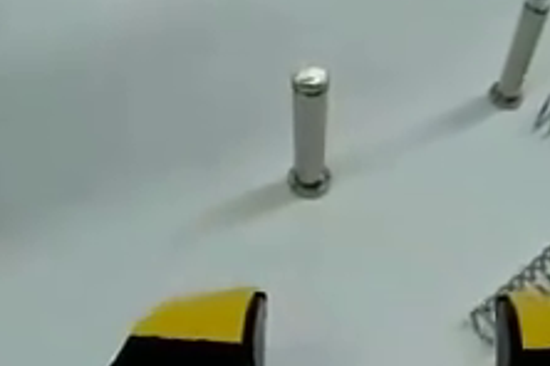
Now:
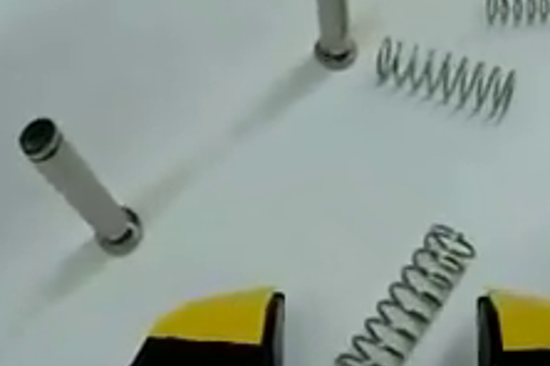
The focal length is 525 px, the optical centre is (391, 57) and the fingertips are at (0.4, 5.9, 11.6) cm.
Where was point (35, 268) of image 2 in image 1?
[220, 194]
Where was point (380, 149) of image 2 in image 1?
[528, 175]
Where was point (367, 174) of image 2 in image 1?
[516, 190]
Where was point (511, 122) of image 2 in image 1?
out of view
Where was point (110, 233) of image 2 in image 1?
[306, 177]
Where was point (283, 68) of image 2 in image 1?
[460, 98]
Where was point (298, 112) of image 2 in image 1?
[468, 134]
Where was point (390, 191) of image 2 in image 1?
[531, 206]
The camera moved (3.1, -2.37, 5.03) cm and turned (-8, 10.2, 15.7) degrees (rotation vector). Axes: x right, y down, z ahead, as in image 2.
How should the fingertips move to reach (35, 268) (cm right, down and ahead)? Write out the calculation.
Match in image 1: (220, 194)
Lens distortion: too large to triangulate
Depth by eye ~ 13.8 cm
Right of the camera ~ -12.1 cm
Down from the camera ~ 7.2 cm
Offset = (right, down, depth) - fingertips = (-12.1, 7.2, 13.8) - (0.4, 5.9, 11.6) = (-12.5, 1.3, 2.2) cm
Is that point where the fingertips would close? no
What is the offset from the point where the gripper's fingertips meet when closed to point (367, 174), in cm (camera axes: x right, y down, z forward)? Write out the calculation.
Match in image 1: (516, 190)
Lens distortion: small
With the camera's turn undone = (516, 190) rotated by (8, -10.2, -15.7) degrees = (439, 88)
Parallax in y = 88 - 174 = -86 px
Pixels from centre = 88 - 57 = 31 px
Depth = (focal length * move down - pixels from centre * move ahead) / parallax = (525 * (-2.37) - 31 * 5.03) / (-86) = (-1244.25 - 155.93) / (-86) = -1400.18 / (-86) = 16.3 cm
Right of the camera = (x - centre x) * depth / focal length = (367 - 391) * 16.3 / 525 = -0.7 cm
Down from the camera = (y - centre y) * depth / focal length = (174 - 57) * 16.3 / 525 = 3.6 cm
Offset = (right, down, depth) - fingertips = (-0.7, 3.6, 16.3) - (0.4, 5.9, 11.6) = (-1.1, -2.3, 4.7) cm
Is that point where the fingertips would close? no
